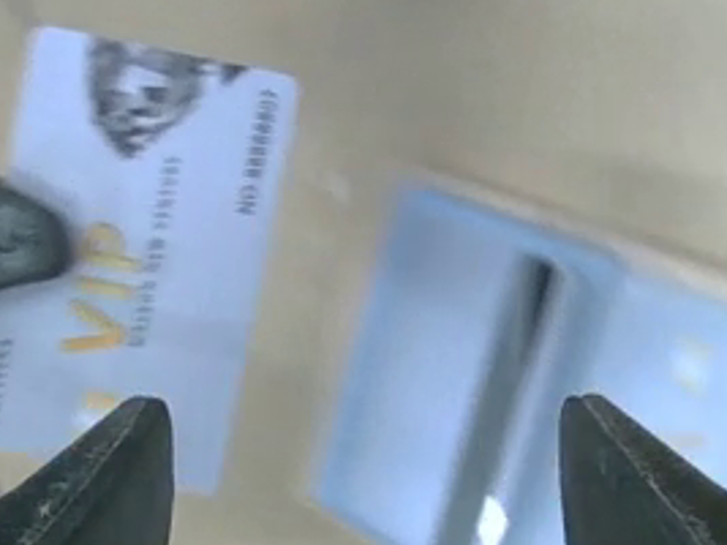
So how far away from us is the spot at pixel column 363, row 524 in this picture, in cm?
33.0 cm

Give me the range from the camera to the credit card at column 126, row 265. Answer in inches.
9.2 in

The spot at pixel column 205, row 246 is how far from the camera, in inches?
9.1 in

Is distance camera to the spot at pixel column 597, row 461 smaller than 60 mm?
no

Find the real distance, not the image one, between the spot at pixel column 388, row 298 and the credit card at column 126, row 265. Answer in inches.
4.4 in

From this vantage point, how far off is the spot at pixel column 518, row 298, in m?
0.300 m

